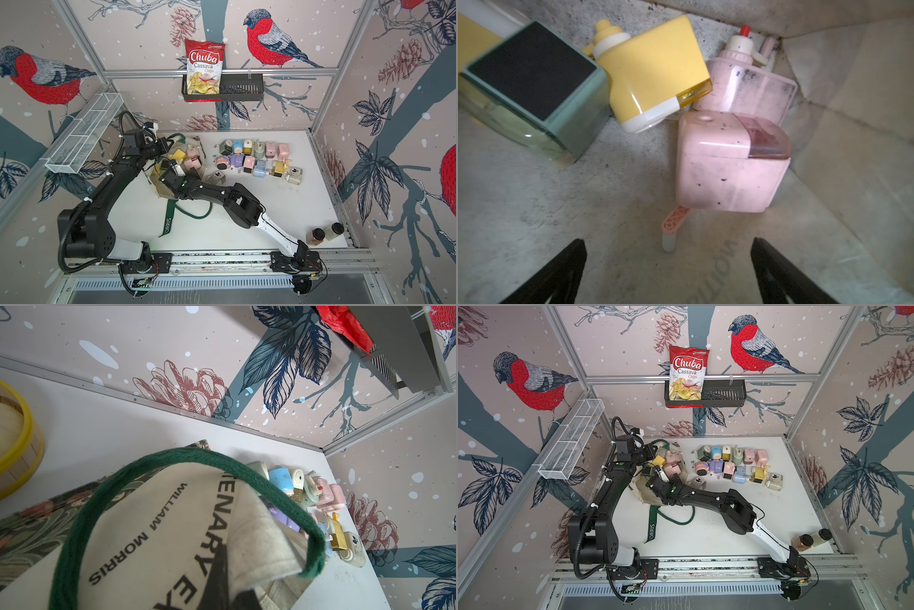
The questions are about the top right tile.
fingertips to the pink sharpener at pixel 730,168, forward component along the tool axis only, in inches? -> 1.5 inches
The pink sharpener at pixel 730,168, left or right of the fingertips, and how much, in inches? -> right by 1.6 inches
